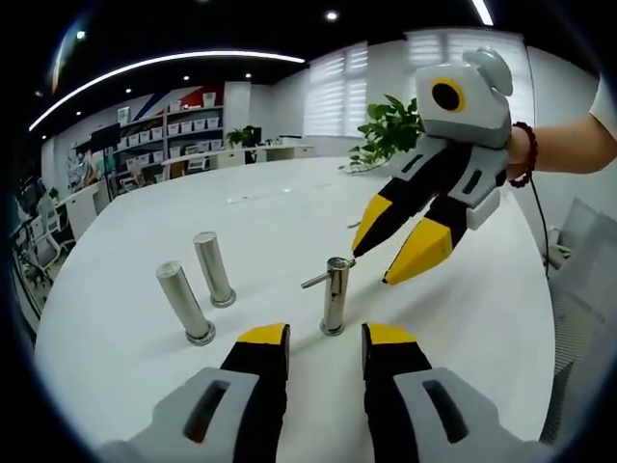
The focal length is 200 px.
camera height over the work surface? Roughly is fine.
0.13 meters
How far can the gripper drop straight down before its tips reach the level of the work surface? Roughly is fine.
0.03 meters
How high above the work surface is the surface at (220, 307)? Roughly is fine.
0.00 meters
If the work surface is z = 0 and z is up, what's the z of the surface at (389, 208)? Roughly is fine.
0.09 meters
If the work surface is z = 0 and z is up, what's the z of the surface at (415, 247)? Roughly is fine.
0.08 meters
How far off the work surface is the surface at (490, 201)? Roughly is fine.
0.11 meters
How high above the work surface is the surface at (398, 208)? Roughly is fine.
0.09 meters
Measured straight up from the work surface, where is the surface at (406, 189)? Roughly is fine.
0.10 meters
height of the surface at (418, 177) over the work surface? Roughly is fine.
0.11 meters
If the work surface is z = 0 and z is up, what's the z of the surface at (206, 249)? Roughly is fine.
0.06 meters
